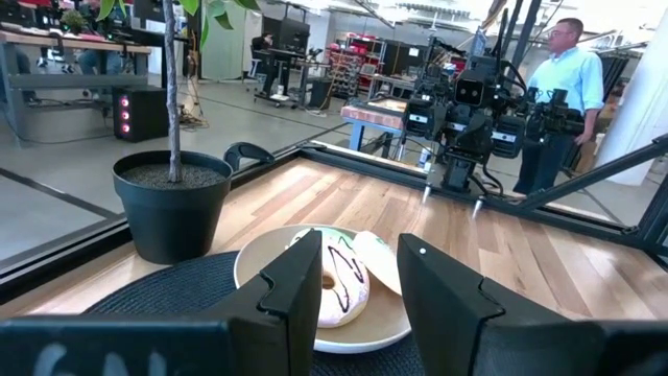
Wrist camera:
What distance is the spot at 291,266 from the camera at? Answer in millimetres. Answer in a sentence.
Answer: The camera sees the spot at 291,266 at a depth of 78 millimetres.
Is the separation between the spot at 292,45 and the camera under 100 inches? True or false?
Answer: False.
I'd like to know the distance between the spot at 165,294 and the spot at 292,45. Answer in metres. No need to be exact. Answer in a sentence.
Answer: The distance separating the spot at 165,294 and the spot at 292,45 is roughly 5.03 metres.
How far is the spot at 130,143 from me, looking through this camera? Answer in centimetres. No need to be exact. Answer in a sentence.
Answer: The estimated depth of the spot at 130,143 from the camera is 300 centimetres.
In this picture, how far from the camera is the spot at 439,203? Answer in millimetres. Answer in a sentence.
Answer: Seen from the camera, the spot at 439,203 lies at a depth of 699 millimetres.
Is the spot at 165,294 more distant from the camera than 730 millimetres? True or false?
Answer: False.
